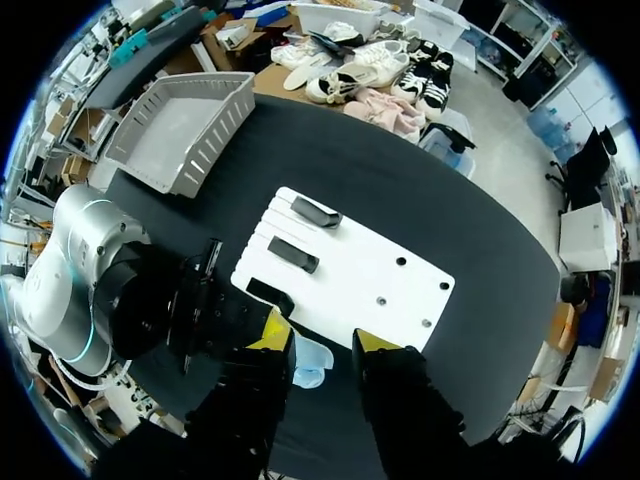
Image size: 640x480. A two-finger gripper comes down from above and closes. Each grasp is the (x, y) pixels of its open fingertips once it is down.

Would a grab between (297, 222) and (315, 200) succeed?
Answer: Yes

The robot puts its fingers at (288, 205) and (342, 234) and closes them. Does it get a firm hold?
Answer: Yes

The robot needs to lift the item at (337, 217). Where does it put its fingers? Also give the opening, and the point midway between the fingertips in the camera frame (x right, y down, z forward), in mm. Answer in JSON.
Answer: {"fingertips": [[308, 230], [324, 203]], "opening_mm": 43, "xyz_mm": [-11, -46, 280]}

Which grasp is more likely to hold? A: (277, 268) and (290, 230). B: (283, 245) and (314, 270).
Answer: A

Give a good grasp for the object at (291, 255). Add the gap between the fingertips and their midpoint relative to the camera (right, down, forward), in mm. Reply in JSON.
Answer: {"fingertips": [[287, 269], [302, 241]], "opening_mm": 42, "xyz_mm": [-38, 6, 274]}

